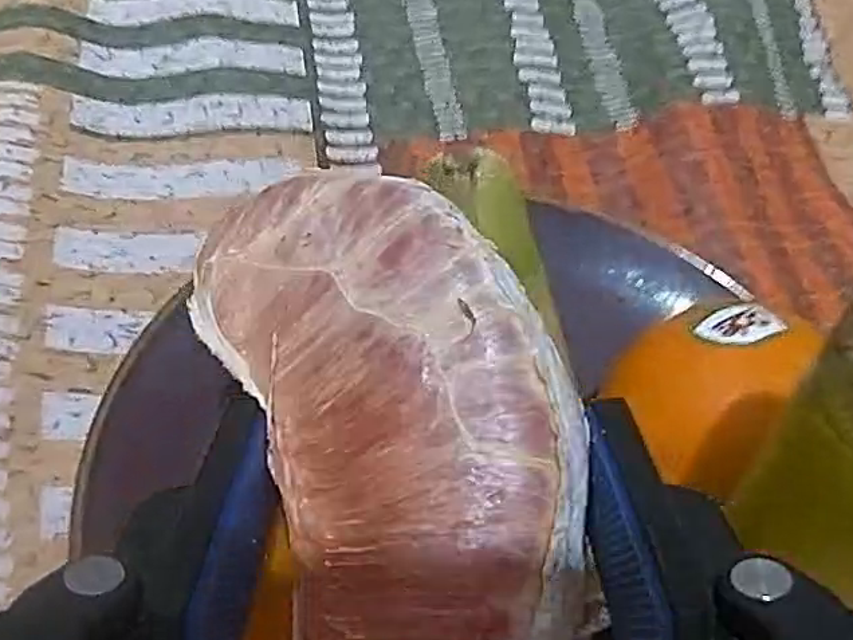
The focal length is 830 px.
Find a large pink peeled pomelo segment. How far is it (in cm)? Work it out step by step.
Location: (427, 434)
Edge pixels: (288, 532), (585, 462)
Size in pixels = sqrt((585 - 288)**2 + (532 - 462)**2) = 305 px
Real size ~ 4.1 cm
Depth = focal length * real size / size in pixels = 830 * 4.1 / 305 = 11.2 cm
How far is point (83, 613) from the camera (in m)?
0.069
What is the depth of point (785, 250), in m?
0.249
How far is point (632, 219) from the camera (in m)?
0.252
